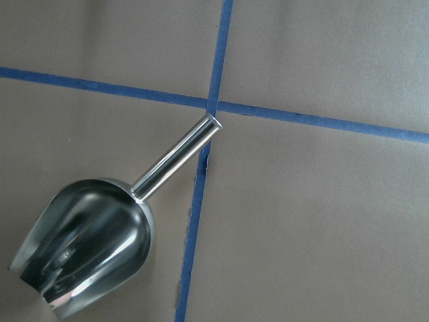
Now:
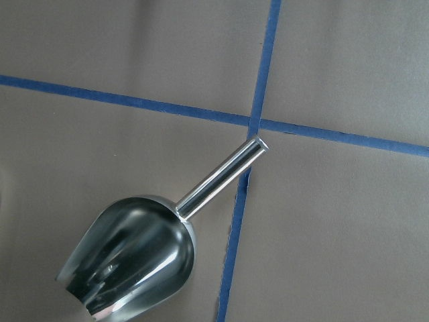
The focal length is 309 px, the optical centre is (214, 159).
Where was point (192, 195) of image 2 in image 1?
[147, 175]
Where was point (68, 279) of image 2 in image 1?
[22, 268]
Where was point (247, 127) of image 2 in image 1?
[204, 109]
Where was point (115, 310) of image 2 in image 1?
[74, 296]
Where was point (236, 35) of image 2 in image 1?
[192, 17]
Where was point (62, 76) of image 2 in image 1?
[12, 60]
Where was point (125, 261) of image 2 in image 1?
[81, 246]
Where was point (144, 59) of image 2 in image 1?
[98, 41]
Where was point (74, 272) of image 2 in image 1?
[28, 260]
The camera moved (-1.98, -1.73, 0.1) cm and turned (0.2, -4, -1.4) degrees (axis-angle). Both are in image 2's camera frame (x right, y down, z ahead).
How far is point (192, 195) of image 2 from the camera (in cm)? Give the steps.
Same point in image 1: (147, 175)
Lens distortion: small
With the camera's turn undone = (147, 175) rotated by (-0.2, 4, 1.4) degrees = (169, 175)
Disparity in x = 169 - 192 = -23 px
Pixels from centre = 169 - 214 = -45 px
Depth = (focal length * move right - pixels from centre * move ahead) / disparity = (309 * (-1.98) - (-45) * 0.1) / (-23) = (-611.82 - (-4.5)) / (-23) = -607.32 / (-23) = 26.4 cm
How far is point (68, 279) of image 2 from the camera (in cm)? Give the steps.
Same point in image 1: (22, 268)
Lens distortion: small
With the camera's turn undone = (22, 268) rotated by (-0.2, 4, 1.4) degrees = (48, 261)
Disparity in x = 48 - 68 = -20 px
Pixels from centre = 48 - 214 = -166 px
Depth = (focal length * move right - pixels from centre * move ahead) / disparity = (309 * (-1.98) - (-166) * 0.1) / (-20) = (-611.82 - (-16.6)) / (-20) = -595.22 / (-20) = 29.8 cm
